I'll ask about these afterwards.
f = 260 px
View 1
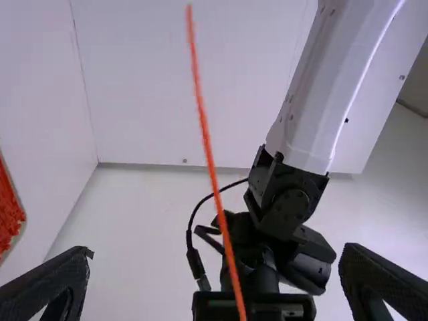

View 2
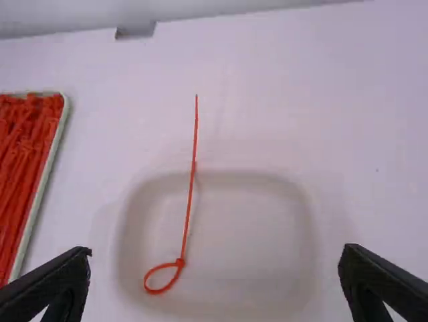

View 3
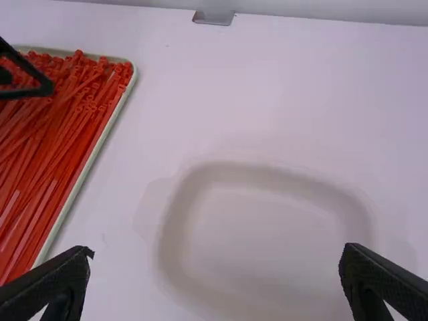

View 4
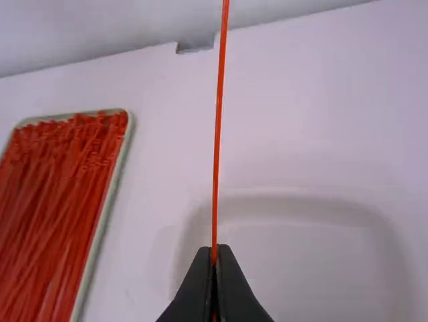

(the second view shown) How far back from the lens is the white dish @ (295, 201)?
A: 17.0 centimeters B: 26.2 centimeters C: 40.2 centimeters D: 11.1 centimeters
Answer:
B: 26.2 centimeters
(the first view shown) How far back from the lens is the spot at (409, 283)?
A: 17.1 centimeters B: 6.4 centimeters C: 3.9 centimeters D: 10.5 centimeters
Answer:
B: 6.4 centimeters
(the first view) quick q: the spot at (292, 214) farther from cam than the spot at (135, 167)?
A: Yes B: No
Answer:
B: No
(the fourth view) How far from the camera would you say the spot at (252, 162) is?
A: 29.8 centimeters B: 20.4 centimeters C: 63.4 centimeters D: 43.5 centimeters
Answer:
A: 29.8 centimeters
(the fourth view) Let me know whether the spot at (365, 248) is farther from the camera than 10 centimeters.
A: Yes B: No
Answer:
A: Yes
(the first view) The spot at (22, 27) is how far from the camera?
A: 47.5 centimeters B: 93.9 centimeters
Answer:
A: 47.5 centimeters
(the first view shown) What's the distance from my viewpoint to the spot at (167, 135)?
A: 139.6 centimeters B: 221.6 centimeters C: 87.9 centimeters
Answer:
C: 87.9 centimeters
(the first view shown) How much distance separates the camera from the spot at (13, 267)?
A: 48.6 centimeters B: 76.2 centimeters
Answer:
A: 48.6 centimeters
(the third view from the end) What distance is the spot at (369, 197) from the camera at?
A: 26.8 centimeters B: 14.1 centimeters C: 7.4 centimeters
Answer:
A: 26.8 centimeters
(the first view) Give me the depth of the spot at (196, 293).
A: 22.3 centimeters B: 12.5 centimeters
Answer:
A: 22.3 centimeters
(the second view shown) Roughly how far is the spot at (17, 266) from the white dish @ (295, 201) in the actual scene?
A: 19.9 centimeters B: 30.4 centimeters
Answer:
B: 30.4 centimeters
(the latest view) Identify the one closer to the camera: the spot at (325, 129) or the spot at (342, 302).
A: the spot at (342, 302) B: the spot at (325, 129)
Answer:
A: the spot at (342, 302)
